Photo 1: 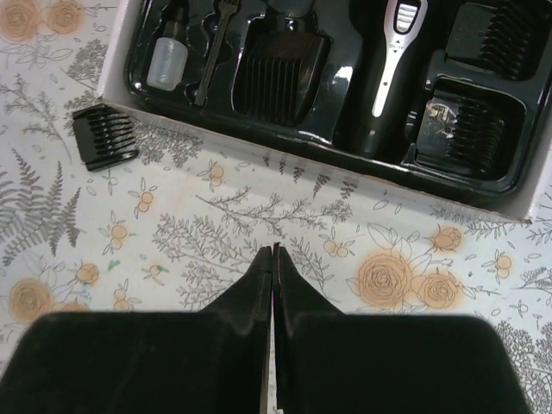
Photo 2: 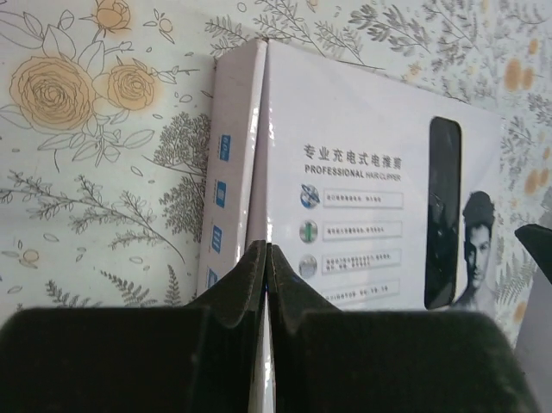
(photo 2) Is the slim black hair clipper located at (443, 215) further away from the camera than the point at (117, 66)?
Yes.

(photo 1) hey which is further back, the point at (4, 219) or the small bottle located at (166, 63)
point at (4, 219)

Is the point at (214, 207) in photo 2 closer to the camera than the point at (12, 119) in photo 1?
Yes.

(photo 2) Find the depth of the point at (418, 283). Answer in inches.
9.9

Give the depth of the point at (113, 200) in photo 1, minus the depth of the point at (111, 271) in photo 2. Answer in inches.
2.2

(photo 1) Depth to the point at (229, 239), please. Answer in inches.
10.5

